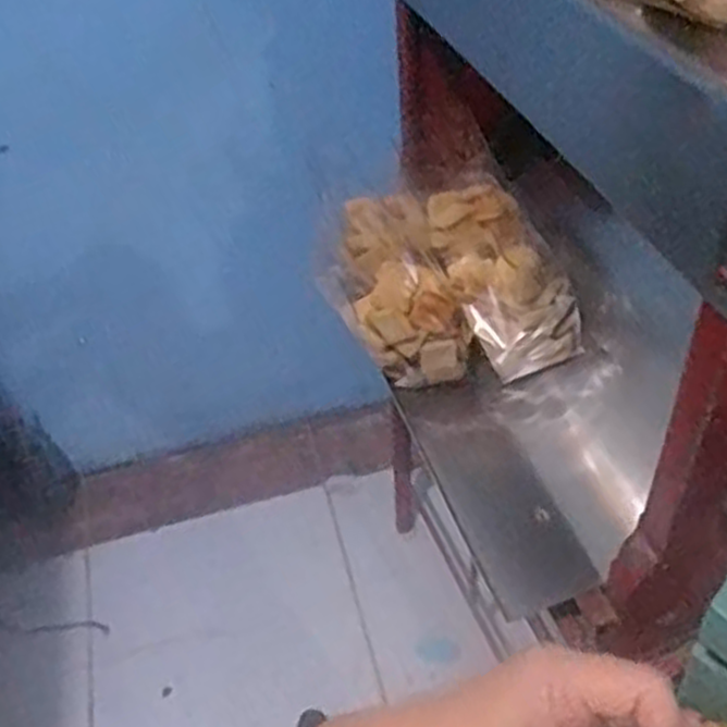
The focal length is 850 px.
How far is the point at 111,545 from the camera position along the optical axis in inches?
57.32

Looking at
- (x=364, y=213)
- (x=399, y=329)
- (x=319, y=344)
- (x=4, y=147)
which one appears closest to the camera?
(x=399, y=329)

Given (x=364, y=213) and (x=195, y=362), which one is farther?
(x=195, y=362)

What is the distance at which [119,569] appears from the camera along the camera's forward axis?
4.717ft

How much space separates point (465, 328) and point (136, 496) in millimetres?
916

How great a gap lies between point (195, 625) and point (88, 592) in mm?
183

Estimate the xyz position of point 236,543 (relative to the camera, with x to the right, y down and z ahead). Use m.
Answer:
(-0.211, 0.299, 1.468)

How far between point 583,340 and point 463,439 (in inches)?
6.25

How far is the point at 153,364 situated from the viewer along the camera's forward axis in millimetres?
1441

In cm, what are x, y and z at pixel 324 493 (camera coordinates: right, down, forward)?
(-6.6, 22.4, 151.4)

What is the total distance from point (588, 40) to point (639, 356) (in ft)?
1.00

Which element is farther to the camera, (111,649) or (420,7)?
(111,649)

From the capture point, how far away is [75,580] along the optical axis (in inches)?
56.01

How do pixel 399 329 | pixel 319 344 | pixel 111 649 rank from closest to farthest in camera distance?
pixel 399 329, pixel 111 649, pixel 319 344

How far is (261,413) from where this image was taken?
155.8 centimetres

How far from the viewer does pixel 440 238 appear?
88.0 centimetres

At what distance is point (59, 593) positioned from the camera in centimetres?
141.2

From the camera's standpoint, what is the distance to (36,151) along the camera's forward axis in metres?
1.16

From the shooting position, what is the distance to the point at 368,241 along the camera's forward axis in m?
0.90

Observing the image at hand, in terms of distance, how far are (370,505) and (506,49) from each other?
88.0 cm

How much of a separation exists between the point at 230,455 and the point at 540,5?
1.05m

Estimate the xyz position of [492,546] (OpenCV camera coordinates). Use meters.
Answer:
(0.121, 0.170, 0.810)
